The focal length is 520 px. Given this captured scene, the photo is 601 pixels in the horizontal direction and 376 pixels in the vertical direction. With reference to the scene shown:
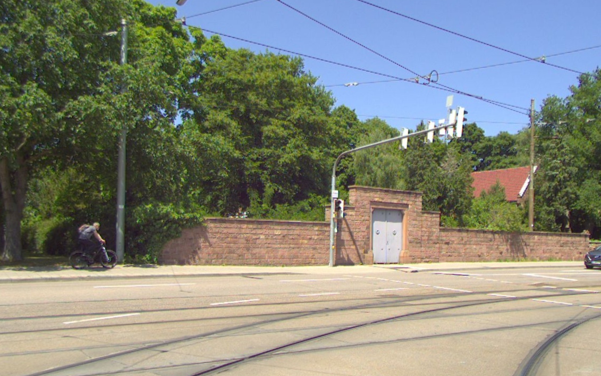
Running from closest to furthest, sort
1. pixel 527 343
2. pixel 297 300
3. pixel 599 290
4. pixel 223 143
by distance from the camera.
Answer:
1. pixel 527 343
2. pixel 297 300
3. pixel 599 290
4. pixel 223 143

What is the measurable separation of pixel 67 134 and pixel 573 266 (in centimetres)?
2743

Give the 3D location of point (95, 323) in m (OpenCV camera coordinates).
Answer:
(-3.47, 2.20, 8.52)

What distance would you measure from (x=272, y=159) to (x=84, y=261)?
39.9 feet

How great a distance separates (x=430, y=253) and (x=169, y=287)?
64.5 ft

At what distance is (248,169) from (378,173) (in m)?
36.0

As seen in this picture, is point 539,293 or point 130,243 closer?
point 539,293

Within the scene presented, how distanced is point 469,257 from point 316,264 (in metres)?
11.9

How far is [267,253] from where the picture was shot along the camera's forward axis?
24.1 m

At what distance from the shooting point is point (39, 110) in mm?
16252

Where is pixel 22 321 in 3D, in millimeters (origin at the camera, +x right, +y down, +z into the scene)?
(-4761, 2187, 8567)

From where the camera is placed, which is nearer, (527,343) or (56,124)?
(527,343)

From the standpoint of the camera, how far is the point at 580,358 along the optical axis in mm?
6845

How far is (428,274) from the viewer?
2071 centimetres

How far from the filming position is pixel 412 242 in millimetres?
29537

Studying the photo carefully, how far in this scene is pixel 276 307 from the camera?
1089cm

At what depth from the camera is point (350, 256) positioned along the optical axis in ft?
88.1

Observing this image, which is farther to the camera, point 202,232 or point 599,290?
point 202,232

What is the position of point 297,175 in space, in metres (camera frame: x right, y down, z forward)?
(-0.22, -0.68, 31.89)

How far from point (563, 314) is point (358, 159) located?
53.8 meters

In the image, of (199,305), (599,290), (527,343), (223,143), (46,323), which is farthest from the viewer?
(223,143)

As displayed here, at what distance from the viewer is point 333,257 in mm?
26323

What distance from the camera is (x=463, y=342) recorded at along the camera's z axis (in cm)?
779
